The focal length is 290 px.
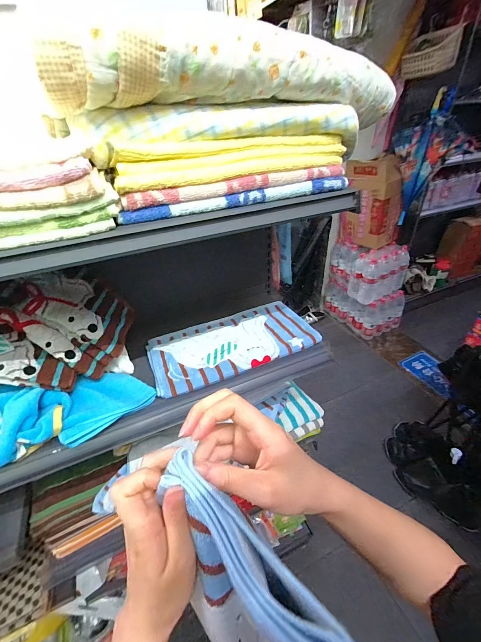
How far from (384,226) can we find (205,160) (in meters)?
2.167

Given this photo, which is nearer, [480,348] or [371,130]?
[480,348]

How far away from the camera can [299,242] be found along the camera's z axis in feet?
8.210

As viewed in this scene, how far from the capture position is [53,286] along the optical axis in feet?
1.774

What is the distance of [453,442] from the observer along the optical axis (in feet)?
4.670

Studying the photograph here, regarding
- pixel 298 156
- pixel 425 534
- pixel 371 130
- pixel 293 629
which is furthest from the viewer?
pixel 371 130

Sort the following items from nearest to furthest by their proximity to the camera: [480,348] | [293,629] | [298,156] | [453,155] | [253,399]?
[293,629] → [298,156] → [253,399] → [480,348] → [453,155]

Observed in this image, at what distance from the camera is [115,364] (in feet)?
1.908

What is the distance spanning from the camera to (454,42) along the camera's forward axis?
1.498 m

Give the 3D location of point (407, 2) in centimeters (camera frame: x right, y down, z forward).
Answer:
(95.1, -182.1, 162.8)

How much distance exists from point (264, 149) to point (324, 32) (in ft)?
6.213

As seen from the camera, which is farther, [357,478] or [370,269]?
[370,269]

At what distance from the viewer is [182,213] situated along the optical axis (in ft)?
1.201

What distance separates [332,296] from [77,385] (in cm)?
235.9

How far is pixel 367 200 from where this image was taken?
7.102 feet

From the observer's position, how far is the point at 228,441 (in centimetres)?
24.0

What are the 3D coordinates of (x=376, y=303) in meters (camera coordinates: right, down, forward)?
(1.066, -0.137, 2.275)

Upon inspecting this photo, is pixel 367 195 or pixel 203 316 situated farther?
pixel 367 195

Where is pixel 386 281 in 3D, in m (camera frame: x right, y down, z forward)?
(1.060, -0.290, 2.105)

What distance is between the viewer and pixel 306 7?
157.7 centimetres

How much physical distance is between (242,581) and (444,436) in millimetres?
1685

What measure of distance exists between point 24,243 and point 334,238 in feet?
7.987

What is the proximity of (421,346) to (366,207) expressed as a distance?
1.225m
